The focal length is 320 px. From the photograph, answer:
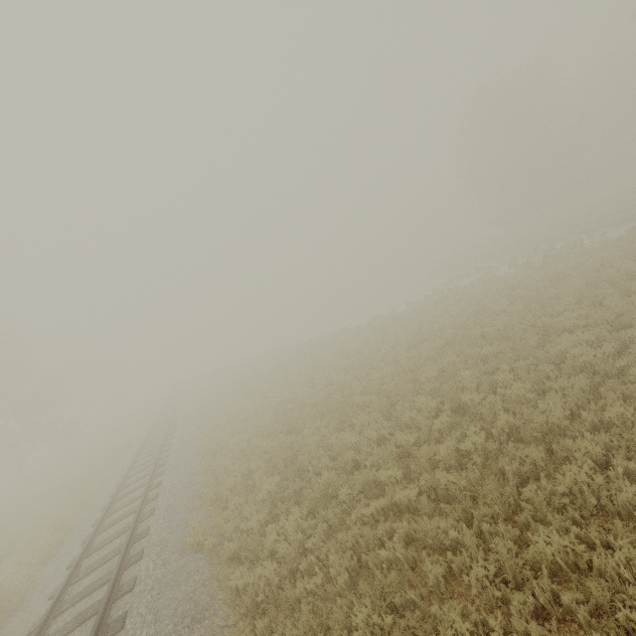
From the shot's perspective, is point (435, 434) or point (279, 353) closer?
point (435, 434)

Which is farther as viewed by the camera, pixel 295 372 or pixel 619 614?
pixel 295 372

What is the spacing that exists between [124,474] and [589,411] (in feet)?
60.1

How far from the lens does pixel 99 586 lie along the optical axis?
7.63m

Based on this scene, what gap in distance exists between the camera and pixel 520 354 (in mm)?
9617

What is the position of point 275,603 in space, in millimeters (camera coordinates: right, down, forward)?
(-778, 5264, 5859)

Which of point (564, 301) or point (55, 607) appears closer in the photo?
point (55, 607)

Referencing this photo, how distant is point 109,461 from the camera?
2166 cm

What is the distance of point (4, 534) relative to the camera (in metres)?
16.9

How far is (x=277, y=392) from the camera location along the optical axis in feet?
66.2

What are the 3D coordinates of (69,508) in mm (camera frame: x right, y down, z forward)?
(-12598, 9631, 16094)

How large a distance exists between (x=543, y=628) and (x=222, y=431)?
15.7 m

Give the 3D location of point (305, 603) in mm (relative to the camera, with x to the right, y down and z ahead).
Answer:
(-210, 4836, 5383)

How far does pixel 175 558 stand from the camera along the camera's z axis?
7641 mm

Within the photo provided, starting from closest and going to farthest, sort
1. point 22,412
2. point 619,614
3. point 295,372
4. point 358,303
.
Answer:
point 619,614
point 295,372
point 22,412
point 358,303

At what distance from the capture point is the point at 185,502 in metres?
10.4

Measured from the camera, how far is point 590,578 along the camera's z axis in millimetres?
3801

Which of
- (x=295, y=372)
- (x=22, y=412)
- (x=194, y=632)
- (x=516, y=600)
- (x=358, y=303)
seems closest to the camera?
(x=516, y=600)

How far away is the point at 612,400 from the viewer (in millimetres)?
6008

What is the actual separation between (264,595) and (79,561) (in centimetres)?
701

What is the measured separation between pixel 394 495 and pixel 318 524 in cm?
172
